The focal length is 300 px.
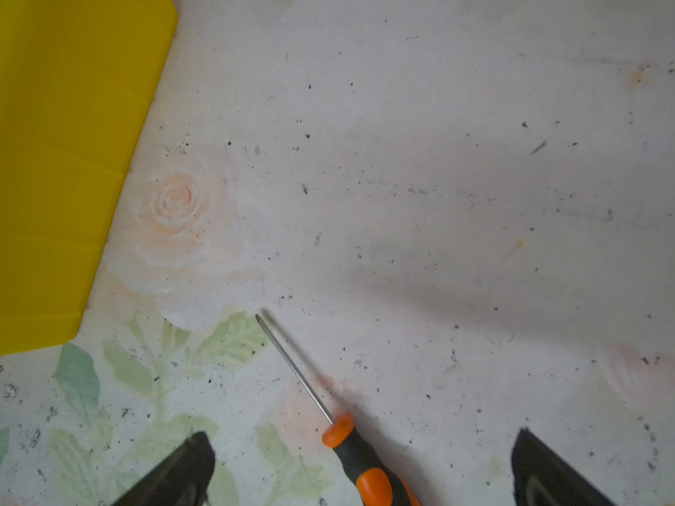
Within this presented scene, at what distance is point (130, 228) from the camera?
21.2cm

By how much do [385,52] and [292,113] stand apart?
2.52 inches

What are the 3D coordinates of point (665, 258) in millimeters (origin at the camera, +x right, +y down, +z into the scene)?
(166, 2, 140)

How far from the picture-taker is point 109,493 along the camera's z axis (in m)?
0.201

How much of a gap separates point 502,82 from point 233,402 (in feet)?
0.765

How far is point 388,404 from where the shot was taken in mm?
166

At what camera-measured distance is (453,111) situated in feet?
0.561

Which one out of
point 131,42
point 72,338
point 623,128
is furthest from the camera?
point 72,338

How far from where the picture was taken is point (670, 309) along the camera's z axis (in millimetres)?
138

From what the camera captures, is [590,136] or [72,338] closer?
[590,136]

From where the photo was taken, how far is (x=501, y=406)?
15.2 centimetres

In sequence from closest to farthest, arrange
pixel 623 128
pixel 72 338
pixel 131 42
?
pixel 623 128
pixel 131 42
pixel 72 338

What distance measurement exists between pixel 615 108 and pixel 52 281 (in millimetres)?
322

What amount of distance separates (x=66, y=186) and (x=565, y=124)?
0.271 metres

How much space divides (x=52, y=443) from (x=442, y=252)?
281 millimetres

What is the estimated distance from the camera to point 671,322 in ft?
0.450

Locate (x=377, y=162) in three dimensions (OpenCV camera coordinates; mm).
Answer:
(24, -49, 179)

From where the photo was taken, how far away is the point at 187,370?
0.195m

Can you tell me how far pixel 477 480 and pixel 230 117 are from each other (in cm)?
24.5

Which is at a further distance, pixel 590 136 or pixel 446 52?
pixel 446 52

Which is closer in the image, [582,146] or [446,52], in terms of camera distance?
[582,146]

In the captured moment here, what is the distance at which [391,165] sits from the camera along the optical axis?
0.579ft

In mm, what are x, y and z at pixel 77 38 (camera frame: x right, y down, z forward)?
(-123, -95, 162)
